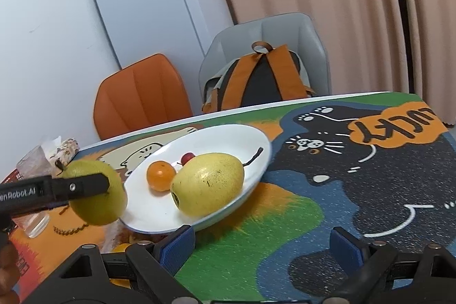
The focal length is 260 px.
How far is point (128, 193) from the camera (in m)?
0.304
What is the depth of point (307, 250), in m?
0.213
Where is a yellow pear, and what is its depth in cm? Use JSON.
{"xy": [210, 180], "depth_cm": 23.7}
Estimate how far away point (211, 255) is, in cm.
23.5
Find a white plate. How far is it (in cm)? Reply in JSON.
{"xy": [151, 213], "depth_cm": 29.3}
